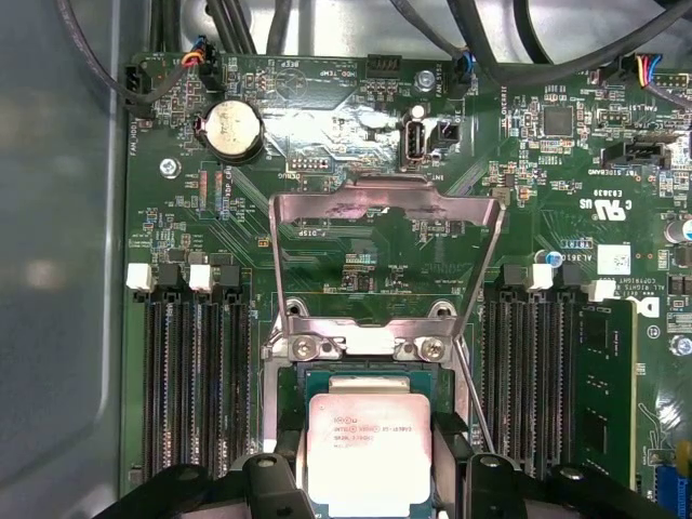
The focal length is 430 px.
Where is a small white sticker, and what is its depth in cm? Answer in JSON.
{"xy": [613, 258], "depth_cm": 16.4}
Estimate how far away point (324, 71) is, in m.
0.16
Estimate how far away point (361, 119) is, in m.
0.16
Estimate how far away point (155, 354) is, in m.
0.16
